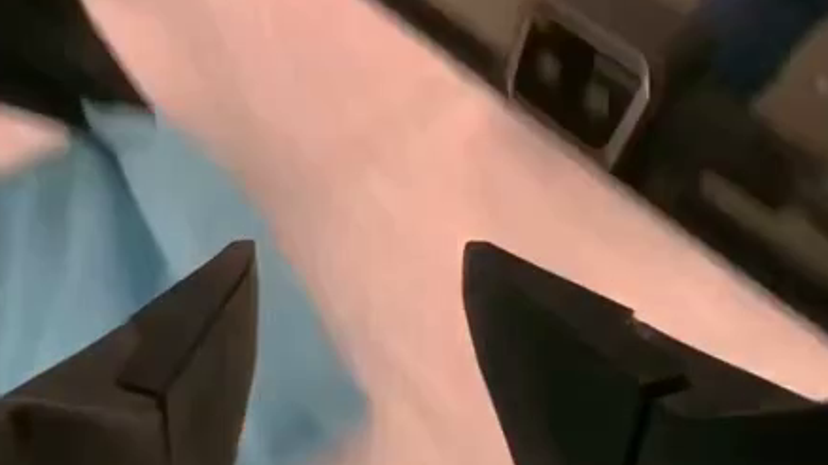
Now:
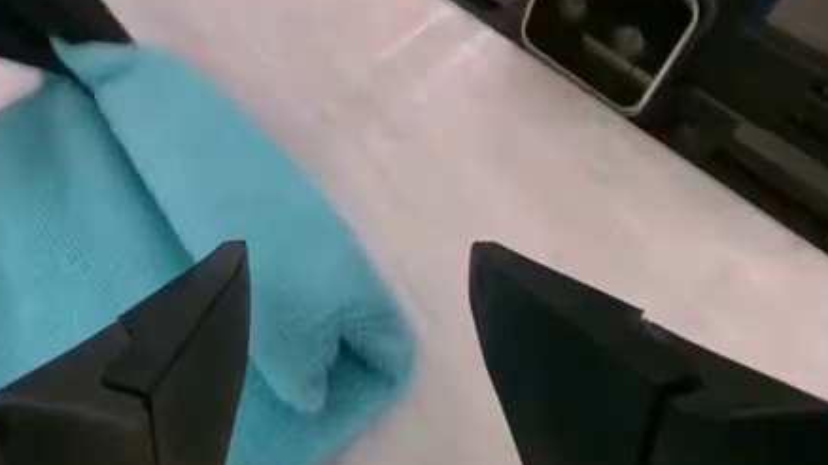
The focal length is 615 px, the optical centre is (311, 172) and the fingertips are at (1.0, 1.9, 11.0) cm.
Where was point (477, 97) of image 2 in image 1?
[468, 146]
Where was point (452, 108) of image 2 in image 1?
[447, 156]
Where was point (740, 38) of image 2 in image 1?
[695, 100]
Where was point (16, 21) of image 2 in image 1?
[54, 89]
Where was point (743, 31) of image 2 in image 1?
[699, 94]
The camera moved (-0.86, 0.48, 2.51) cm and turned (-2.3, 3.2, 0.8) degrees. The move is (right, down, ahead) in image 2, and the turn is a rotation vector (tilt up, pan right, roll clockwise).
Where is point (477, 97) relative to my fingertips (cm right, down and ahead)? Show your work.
In image 1: (468, 146)
Lens distortion: small
With the camera's turn undone = (468, 146) rotated by (2.3, -3.2, -0.8) degrees = (432, 120)
Parallax in x = 432 - 477 = -45 px
Pixels from centre = 432 - 311 = 121 px
Depth = (focal length * move right - pixels from centre * move ahead) / parallax = (615 * (-0.86) - 121 * 2.51) / (-45) = (-528.9 - 303.71) / (-45) = -832.61 / (-45) = 18.5 cm
Right of the camera = (x - centre x) * depth / focal length = (477 - 311) * 18.5 / 615 = 5.0 cm
Down from the camera = (y - centre y) * depth / focal length = (97 - 172) * 18.5 / 615 = -2.3 cm
Offset = (right, down, depth) - fingertips = (5.0, -2.3, 18.5) - (1.0, 1.9, 11.0) = (4.0, -4.2, 7.5) cm
Between the fingers? no
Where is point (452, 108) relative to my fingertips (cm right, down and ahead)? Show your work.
In image 1: (447, 156)
Lens distortion: small
With the camera's turn undone = (447, 156) rotated by (2.3, -3.2, -0.8) degrees = (411, 130)
Parallax in x = 411 - 452 = -41 px
Pixels from centre = 411 - 311 = 100 px
Depth = (focal length * move right - pixels from centre * move ahead) / parallax = (615 * (-0.86) - 100 * 2.51) / (-41) = (-528.9 - 251) / (-41) = -779.9 / (-41) = 19.0 cm
Right of the camera = (x - centre x) * depth / focal length = (452 - 311) * 19.0 / 615 = 4.4 cm
Down from the camera = (y - centre y) * depth / focal length = (108 - 172) * 19.0 / 615 = -2.0 cm
Offset = (right, down, depth) - fingertips = (4.4, -2.0, 19.0) - (1.0, 1.9, 11.0) = (3.4, -3.9, 8.0) cm
Between the fingers? no
